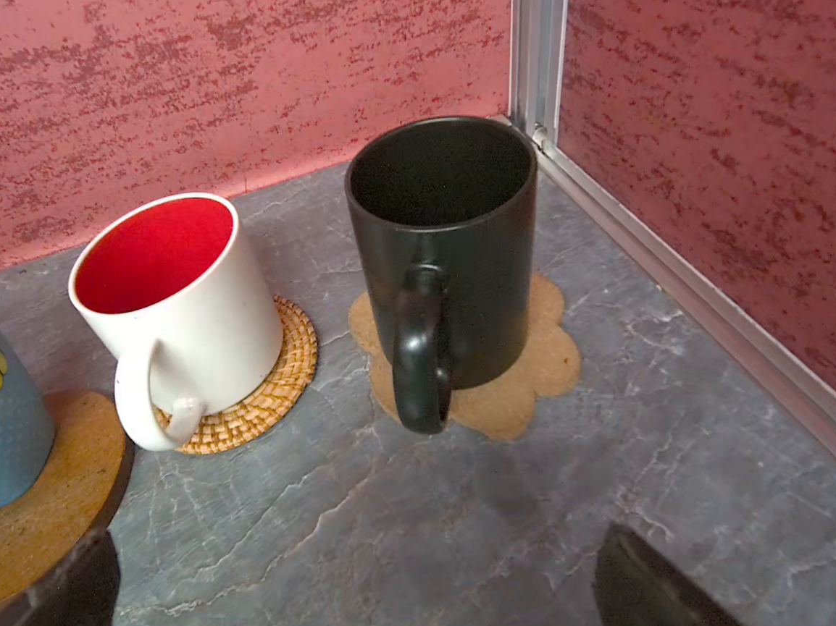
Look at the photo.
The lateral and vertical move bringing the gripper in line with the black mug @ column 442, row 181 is 1.8 inches right and 0.8 inches up.
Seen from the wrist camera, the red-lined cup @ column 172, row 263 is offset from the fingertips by 4.0 inches left.
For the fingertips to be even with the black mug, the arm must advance 7.2 inches.
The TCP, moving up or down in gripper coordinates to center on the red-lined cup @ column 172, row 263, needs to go 1.0 inches down.
